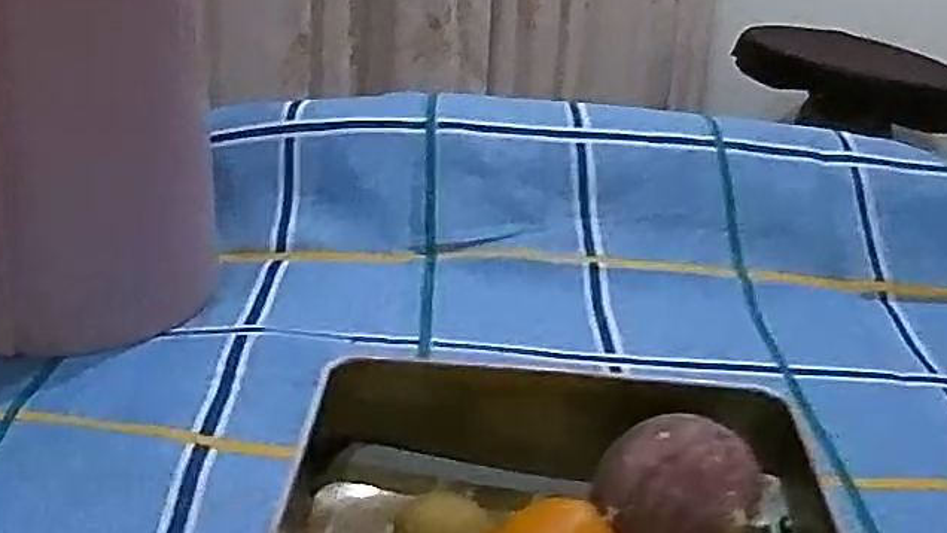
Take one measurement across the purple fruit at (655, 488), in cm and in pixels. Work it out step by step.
Physical span ≈ 4.9 cm
Opposite edges: (593, 488), (763, 488)
Apparent span = 763 − 593 = 170 px
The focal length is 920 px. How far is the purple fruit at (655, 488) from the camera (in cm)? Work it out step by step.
Depth = focal length × physical span ÷ apparent span = 920 × 4.9 ÷ 170 = 26.5 cm
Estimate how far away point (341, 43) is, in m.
1.392
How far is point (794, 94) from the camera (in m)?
2.428
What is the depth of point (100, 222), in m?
0.356
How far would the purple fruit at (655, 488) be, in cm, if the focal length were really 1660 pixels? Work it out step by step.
Depth = focal length × physical span ÷ apparent span = 1660 × 4.9 ÷ 170 = 47.8 cm
